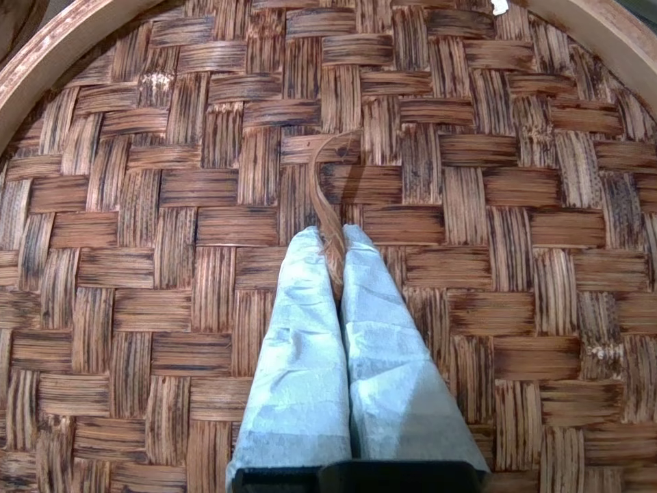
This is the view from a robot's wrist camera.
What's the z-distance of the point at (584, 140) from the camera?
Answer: 16 cm
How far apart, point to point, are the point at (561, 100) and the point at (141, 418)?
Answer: 18 cm
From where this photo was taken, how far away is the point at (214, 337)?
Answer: 14 cm
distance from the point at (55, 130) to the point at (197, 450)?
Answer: 13 cm
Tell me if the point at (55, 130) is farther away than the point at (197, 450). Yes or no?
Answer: yes
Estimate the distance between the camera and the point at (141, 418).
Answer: 14 cm
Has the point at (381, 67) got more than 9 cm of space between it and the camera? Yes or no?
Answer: yes
